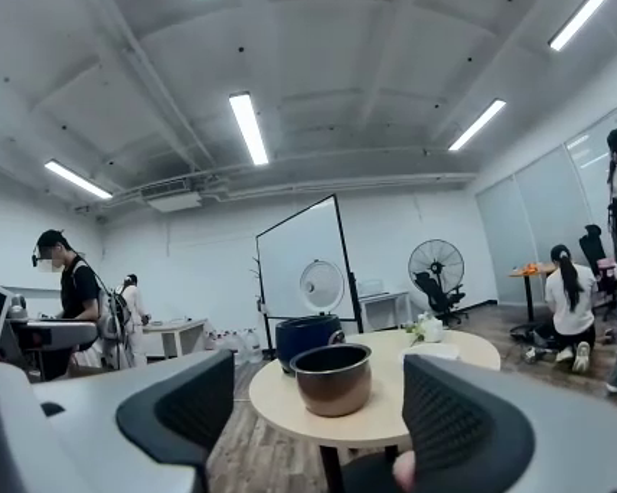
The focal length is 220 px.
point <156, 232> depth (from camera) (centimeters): 390.2
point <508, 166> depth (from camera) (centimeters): 289.8
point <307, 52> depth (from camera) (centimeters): 213.7
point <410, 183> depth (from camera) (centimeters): 393.3
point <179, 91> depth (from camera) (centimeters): 217.6
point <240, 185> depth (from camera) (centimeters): 392.2
